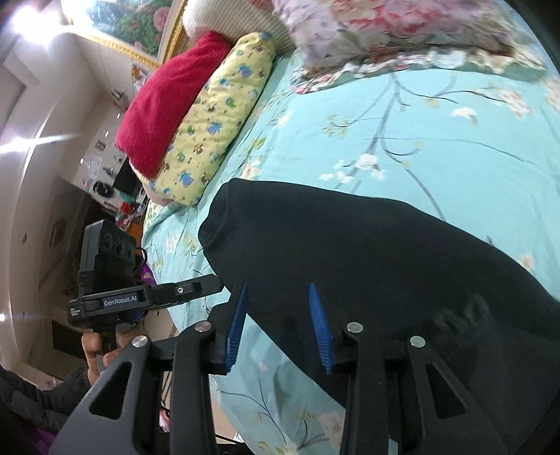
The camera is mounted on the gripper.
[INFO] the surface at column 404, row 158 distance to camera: 17.1 cm
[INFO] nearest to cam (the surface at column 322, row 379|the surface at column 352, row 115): the surface at column 322, row 379
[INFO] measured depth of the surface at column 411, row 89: 17.7 cm
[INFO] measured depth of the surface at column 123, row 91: 151.1 cm
